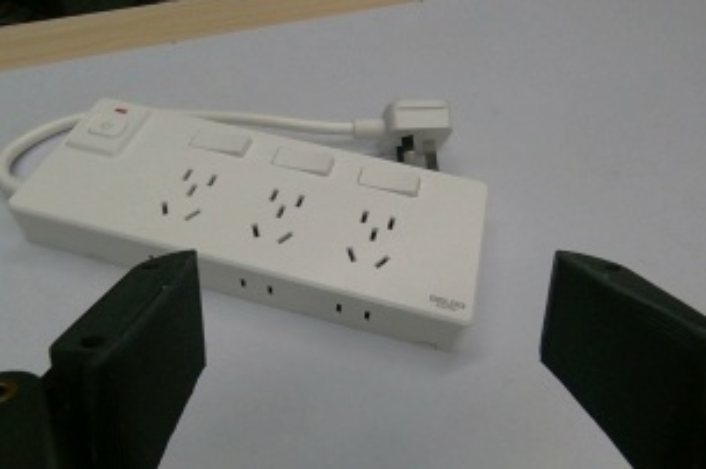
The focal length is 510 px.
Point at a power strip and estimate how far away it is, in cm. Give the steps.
Pixel: (333, 233)
Endpoints: (41, 161), (476, 269)
Apparent size = √((476 − 41)² + (269 − 161)²) = 448 px
Actual size ≈ 21.4 cm
Distance = focal length × actual size ÷ apparent size = 510 × 21.4 ÷ 448 = 24.4 cm
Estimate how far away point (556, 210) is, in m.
0.279
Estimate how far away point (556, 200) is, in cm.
28.3
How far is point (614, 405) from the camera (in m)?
0.088
